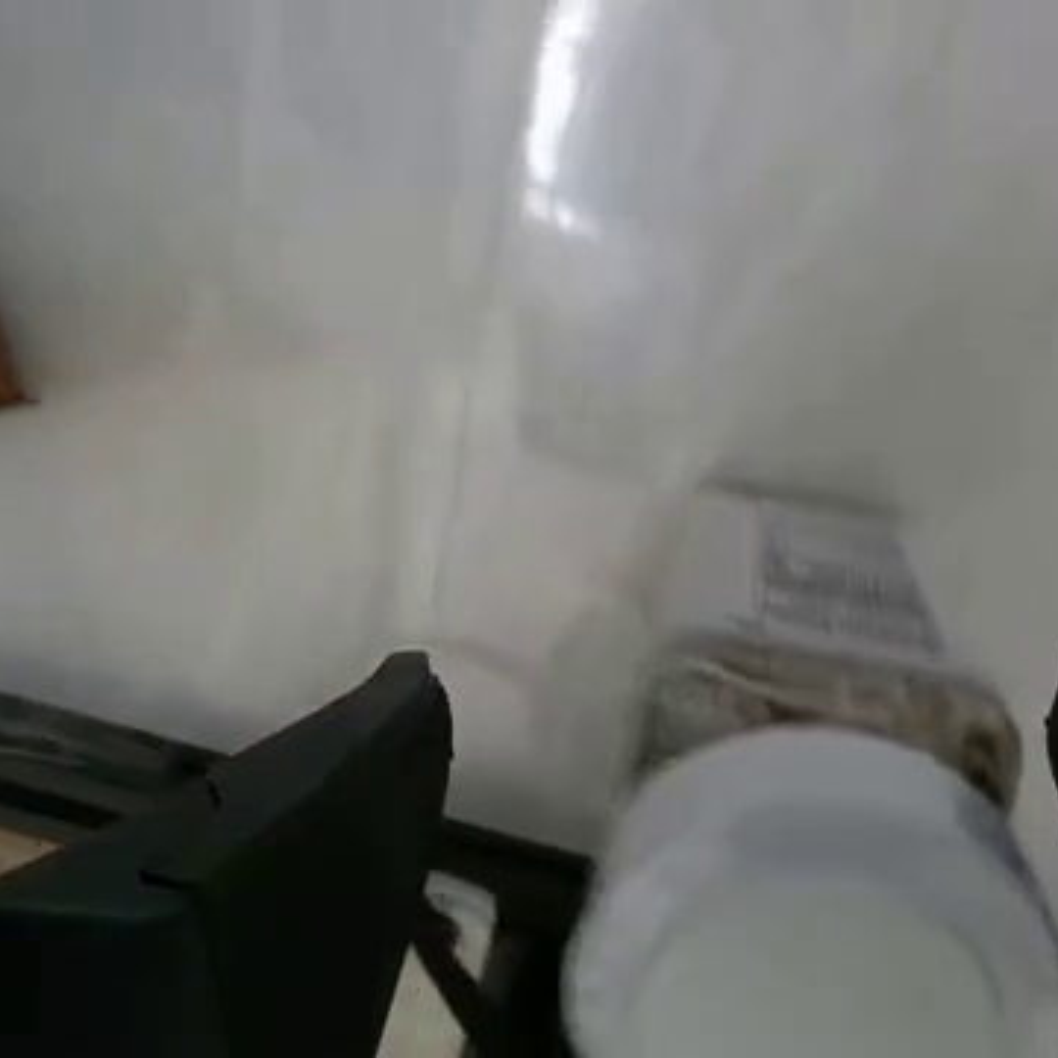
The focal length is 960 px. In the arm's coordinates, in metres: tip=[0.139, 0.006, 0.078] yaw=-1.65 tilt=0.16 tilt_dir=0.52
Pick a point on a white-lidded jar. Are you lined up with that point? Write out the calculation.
White-lidded jar: at (815, 839)
Spot straight below the gripper: (749, 704)
Gap right in the picture ≈ 0.006 m
Gap up in the picture ≈ 0.003 m
Picture right, in the arm's axes = (cos(yaw), sin(yaw)) = (cos(-1.65), sin(-1.65)) = (-0.079, -0.997)
Picture up, in the arm's axes = (-sin(yaw), cos(yaw)) = (0.997, -0.079)
Move = gap right * picture right + gap up * picture up = 0.006 * (-0.079, -0.997) + 0.003 * (0.997, -0.079) = (0.003, -0.006) m
Goal = tip + move = (0.139, 0.006) + (0.003, -0.006) = (0.142, 0.000) m
Length of the move = sqrt(0.003^2 + (-0.006)^2) = 0.007 m
Lined up (within 0.02 m)? 0.007 < 0.02, so yes
